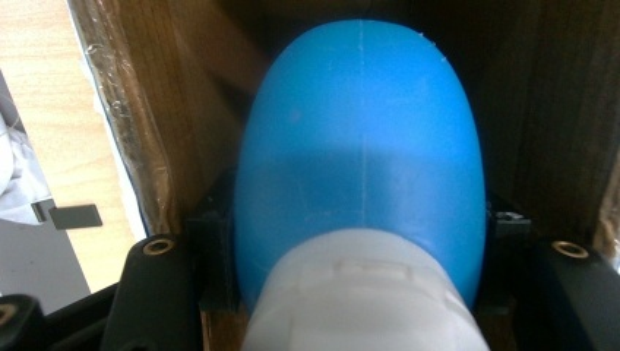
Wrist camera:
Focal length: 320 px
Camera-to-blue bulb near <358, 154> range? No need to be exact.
about 7 cm
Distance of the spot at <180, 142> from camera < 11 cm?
yes
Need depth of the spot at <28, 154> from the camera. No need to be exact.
about 95 cm
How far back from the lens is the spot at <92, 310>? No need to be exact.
about 7 cm
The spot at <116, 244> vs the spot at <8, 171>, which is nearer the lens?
the spot at <116, 244>
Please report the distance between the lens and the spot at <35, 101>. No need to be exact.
about 25 cm
